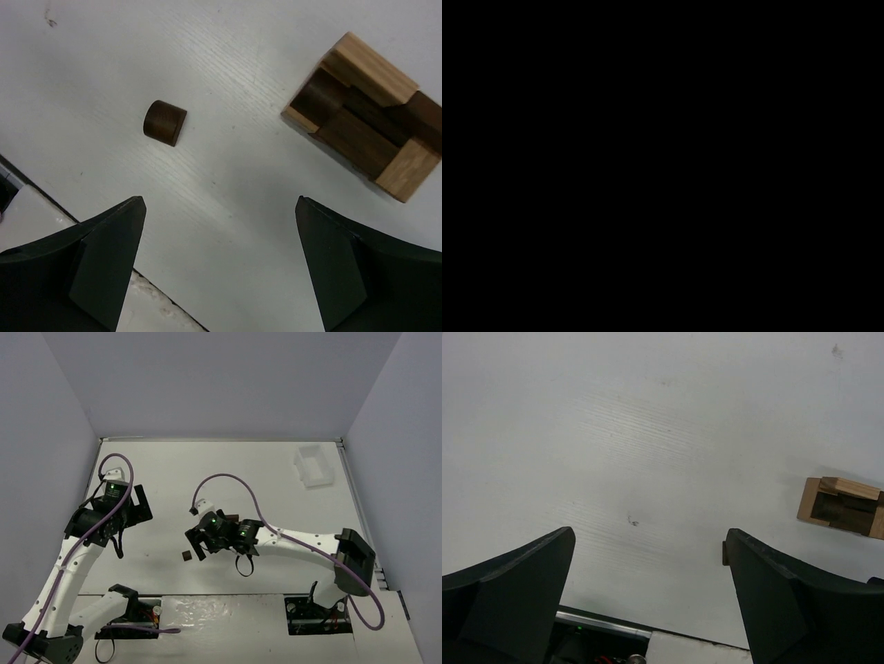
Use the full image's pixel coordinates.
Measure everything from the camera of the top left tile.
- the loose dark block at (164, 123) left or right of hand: Left
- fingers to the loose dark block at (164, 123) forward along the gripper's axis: 0.099 metres
